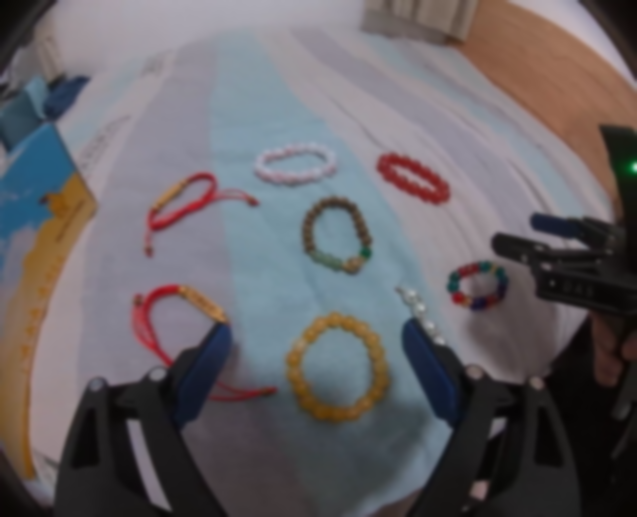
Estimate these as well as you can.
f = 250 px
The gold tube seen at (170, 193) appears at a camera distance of 0.190m.
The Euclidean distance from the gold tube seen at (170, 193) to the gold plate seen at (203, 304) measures 0.117m.
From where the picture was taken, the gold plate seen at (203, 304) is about 0.145m away.
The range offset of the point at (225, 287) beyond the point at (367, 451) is 0.044m.
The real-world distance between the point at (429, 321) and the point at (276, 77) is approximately 0.524m.
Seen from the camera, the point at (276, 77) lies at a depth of 0.405m.
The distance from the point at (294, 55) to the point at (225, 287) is 0.710m.
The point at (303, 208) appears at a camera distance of 0.201m.
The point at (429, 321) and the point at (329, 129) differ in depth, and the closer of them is the point at (429, 321).
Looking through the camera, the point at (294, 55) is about 0.519m away.
